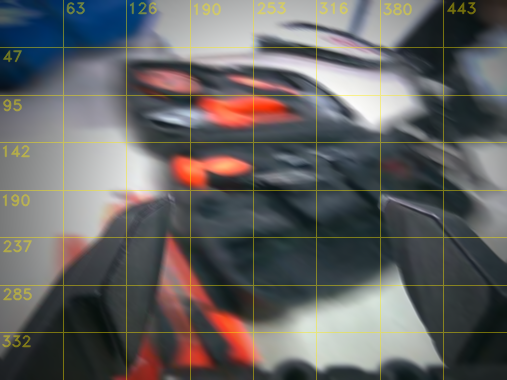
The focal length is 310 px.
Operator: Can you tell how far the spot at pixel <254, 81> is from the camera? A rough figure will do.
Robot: 351 millimetres
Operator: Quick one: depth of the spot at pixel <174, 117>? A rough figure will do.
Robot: 262 millimetres
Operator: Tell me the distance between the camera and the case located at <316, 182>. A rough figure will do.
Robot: 223 millimetres
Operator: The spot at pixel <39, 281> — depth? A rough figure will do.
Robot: 144 millimetres
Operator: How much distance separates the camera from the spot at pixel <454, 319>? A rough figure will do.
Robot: 68 millimetres
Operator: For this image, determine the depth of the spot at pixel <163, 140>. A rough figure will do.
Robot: 237 millimetres
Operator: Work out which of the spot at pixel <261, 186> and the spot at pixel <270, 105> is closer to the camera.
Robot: the spot at pixel <261, 186>
